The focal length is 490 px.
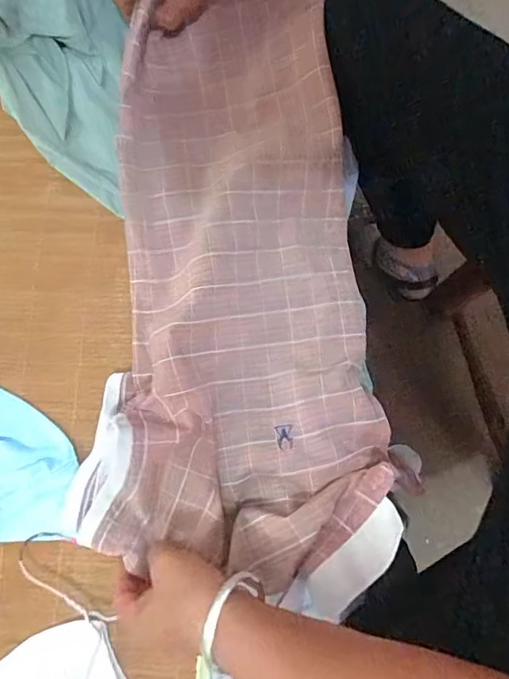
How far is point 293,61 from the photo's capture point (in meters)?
0.479

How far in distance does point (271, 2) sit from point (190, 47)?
94 millimetres

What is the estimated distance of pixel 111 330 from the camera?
497mm

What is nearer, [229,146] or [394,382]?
[229,146]

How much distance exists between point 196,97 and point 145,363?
0.281 m

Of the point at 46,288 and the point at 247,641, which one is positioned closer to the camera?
the point at 247,641

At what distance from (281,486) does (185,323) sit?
0.169m

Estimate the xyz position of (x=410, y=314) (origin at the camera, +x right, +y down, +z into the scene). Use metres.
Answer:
(0.264, -0.043, 0.816)

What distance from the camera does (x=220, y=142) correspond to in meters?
0.495

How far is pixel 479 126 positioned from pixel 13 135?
1.670 feet

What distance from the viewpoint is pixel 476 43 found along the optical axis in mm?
465

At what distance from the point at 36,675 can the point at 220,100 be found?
57.0cm

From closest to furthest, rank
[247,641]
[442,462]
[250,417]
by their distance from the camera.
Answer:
[247,641] → [250,417] → [442,462]

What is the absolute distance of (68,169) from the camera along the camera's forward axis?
1.655 ft

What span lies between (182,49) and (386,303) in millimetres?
494

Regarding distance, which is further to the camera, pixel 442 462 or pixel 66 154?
pixel 442 462

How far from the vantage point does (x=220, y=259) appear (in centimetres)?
45.4

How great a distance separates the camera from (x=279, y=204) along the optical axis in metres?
0.475

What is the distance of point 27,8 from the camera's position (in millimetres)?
467

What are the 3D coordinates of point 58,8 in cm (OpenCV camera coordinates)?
(-19.5, -33.0, 47.7)

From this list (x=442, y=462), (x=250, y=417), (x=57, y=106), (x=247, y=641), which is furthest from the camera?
(x=442, y=462)

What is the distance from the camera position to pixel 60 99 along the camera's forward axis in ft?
1.632

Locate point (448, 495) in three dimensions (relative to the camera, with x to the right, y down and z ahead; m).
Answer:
(0.311, 0.248, 0.789)
